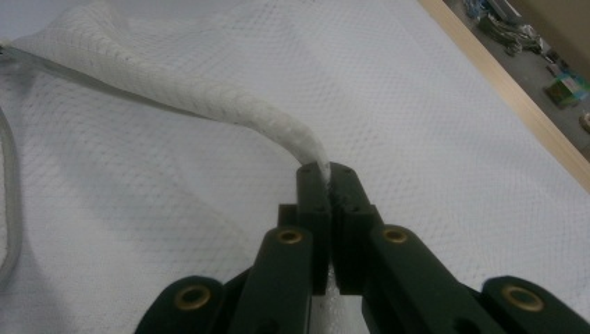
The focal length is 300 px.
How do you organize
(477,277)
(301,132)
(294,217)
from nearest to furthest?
1. (294,217)
2. (301,132)
3. (477,277)

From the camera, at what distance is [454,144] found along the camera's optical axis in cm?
28.5

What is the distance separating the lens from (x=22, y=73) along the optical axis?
0.578 feet

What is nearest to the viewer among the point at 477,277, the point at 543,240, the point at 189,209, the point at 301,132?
the point at 301,132

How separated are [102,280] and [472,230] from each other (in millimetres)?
262

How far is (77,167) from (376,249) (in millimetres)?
175

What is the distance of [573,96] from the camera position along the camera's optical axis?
5.857 ft

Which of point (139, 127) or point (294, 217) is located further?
point (139, 127)

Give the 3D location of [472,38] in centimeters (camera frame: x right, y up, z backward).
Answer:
(25.2, 18.2, -42.5)

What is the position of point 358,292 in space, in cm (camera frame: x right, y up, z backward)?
(1.6, -3.3, -7.8)

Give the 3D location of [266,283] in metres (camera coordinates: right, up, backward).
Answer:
(-0.005, -0.021, -0.055)

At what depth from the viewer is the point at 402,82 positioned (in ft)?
0.978

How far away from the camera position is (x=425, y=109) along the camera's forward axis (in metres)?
0.292

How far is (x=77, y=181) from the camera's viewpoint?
170 mm

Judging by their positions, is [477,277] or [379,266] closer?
[379,266]

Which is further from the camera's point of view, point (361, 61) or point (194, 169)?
point (361, 61)

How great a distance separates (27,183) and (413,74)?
323 mm

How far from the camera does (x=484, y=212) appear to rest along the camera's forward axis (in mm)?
261

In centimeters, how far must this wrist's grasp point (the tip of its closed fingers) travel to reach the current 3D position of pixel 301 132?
2.8

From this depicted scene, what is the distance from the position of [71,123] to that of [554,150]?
1.601 feet

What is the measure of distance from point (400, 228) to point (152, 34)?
0.792ft

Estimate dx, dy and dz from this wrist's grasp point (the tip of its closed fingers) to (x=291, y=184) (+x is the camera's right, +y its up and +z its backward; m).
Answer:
(-0.011, -0.005, -0.087)

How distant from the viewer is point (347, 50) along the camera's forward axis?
290 millimetres

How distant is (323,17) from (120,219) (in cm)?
25.5

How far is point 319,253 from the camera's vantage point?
78 mm

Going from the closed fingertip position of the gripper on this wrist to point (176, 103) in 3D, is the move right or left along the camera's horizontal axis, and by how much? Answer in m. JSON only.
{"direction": "left", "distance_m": 0.071}

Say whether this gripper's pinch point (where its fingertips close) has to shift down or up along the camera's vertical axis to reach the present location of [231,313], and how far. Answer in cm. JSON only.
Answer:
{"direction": "down", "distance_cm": 2.1}
